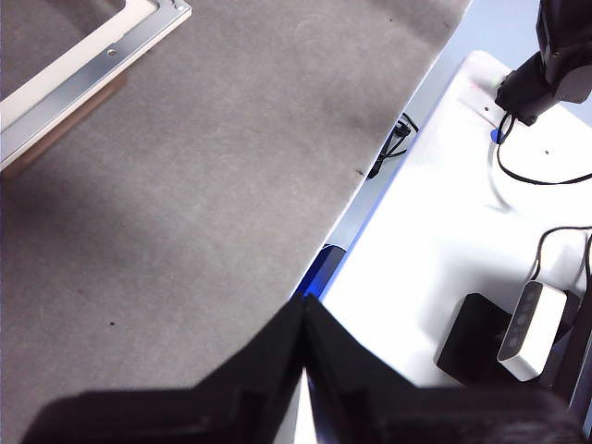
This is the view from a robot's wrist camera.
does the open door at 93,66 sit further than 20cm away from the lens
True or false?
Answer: true
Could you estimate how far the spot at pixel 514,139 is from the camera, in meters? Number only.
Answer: 0.505
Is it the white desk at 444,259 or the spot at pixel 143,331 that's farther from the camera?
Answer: white desk at 444,259
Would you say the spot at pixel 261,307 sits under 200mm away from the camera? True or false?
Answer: false
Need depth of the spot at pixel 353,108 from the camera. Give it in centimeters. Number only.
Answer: 45.9
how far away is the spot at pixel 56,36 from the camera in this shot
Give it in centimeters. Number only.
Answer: 39.3
